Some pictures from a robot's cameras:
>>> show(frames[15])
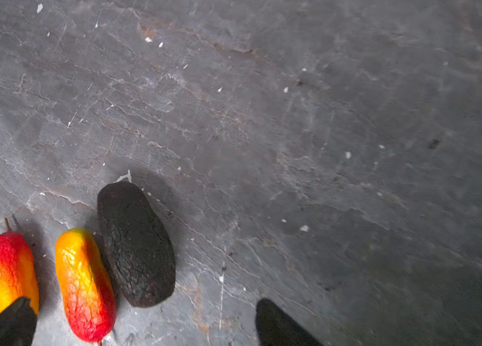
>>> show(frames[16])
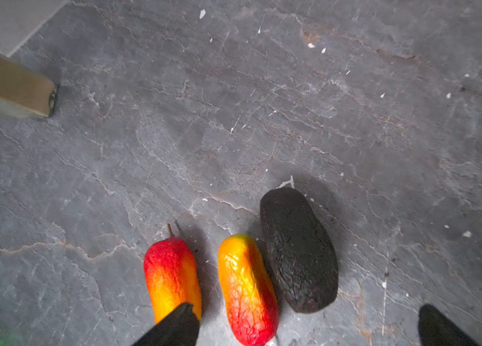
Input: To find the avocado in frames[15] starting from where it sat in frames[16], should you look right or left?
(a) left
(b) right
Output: a
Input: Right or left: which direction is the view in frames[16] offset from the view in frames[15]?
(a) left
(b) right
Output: a
